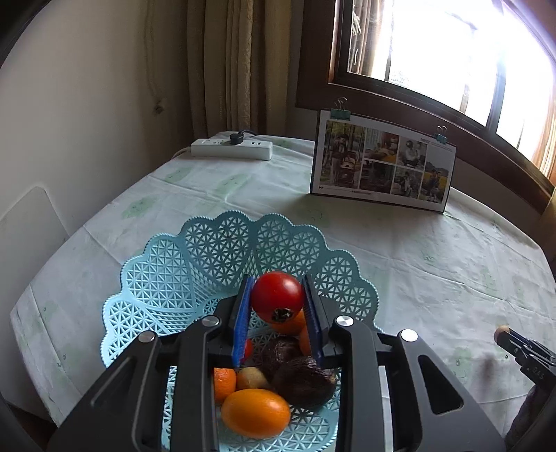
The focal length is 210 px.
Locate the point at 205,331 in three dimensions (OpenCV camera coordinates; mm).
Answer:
(-26, 38, 68)

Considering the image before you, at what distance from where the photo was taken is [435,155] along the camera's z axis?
0.301 meters

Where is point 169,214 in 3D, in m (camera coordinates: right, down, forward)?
(-0.160, -0.020, 0.292)

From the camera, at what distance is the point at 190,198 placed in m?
0.321

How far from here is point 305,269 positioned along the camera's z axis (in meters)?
0.202

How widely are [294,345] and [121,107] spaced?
74.0 cm

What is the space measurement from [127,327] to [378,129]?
41.3cm

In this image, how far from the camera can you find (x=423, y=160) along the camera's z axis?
0.308 meters

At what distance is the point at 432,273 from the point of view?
9.11 inches

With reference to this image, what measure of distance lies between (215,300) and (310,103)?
757 mm

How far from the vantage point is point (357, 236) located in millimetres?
279

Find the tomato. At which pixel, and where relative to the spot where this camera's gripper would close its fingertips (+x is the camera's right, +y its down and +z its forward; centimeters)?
[277, 296], offset (0.1, -0.2, -3.2)

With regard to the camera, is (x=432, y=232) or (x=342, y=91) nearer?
(x=432, y=232)

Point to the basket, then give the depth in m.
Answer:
(195, 264), 0.201 m

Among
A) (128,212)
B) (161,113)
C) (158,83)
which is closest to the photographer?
(128,212)

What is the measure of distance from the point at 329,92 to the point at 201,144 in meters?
0.512

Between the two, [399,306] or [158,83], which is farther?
[158,83]

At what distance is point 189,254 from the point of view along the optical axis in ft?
0.653

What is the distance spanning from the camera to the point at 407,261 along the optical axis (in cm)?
24.7
